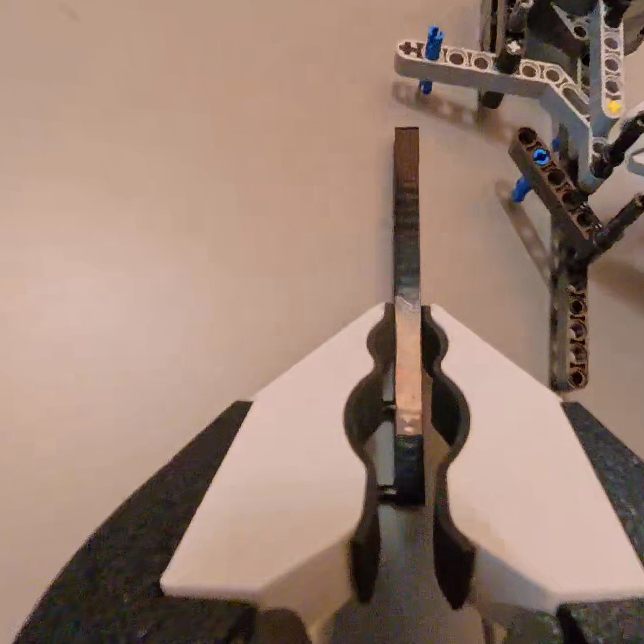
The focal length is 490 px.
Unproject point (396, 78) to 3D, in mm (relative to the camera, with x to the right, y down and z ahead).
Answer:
(29, -84, 176)

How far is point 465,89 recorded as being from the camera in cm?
18.1

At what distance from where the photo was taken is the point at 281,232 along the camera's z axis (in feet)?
0.506

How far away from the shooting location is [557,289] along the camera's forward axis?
0.163 meters

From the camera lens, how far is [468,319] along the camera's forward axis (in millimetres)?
159

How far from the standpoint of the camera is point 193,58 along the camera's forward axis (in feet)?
0.534

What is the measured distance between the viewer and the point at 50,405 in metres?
0.132

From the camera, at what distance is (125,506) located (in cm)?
8.0

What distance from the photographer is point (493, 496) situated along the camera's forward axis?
0.071m

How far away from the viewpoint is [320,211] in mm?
158

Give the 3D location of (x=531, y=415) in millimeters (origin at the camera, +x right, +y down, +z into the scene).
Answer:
(41, 18, 86)

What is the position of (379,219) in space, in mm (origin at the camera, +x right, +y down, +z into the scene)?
(21, -33, 162)
